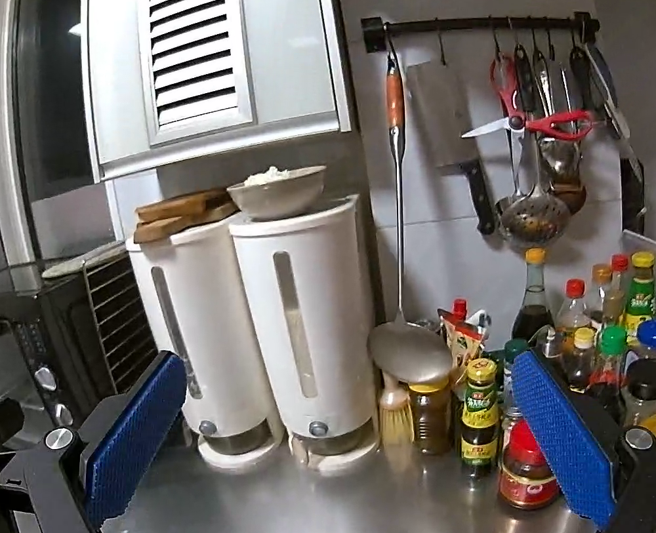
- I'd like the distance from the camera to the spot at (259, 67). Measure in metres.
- Approx. 0.512 meters
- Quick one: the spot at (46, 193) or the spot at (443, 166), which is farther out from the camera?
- The spot at (46, 193)
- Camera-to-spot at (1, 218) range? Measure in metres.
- Approx. 0.836 meters
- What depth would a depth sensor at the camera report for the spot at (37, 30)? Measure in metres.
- Approx. 0.843 meters
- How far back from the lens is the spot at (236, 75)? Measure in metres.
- Approx. 0.516 meters
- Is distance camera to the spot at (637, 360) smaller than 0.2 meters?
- No
